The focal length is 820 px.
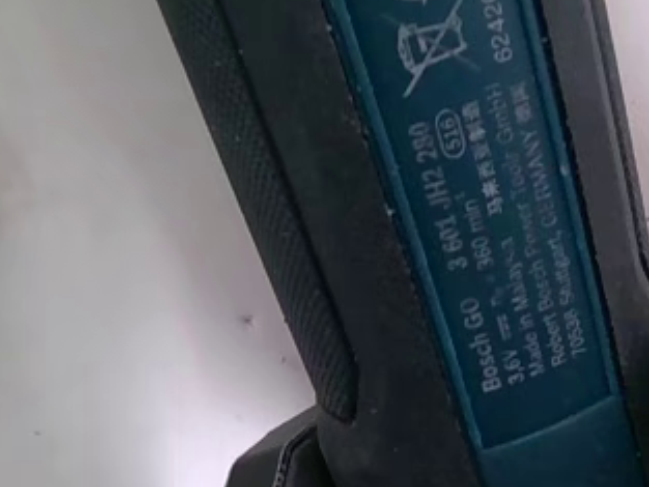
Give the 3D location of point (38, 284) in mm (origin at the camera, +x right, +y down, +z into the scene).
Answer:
(-33, 5, 100)

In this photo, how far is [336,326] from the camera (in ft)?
0.219

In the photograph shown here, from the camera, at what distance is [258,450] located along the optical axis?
0.080 meters

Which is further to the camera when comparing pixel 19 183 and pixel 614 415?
pixel 19 183

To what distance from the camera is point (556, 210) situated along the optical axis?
6.2cm

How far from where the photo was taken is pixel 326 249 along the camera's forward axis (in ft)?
0.211

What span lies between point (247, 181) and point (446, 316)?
0.063 ft

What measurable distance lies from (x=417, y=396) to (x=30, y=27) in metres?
0.054

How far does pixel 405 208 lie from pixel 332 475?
0.030 meters

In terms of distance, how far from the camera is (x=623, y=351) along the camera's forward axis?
0.067 metres

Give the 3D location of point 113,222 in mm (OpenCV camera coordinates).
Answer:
(-23, -2, 95)

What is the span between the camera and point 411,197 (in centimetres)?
6.1

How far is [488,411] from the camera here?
6.5 centimetres

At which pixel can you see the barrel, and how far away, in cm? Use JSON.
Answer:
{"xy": [424, 144], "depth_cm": 6.1}

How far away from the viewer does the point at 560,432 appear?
0.219 ft

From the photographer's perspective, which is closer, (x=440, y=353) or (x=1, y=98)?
(x=440, y=353)
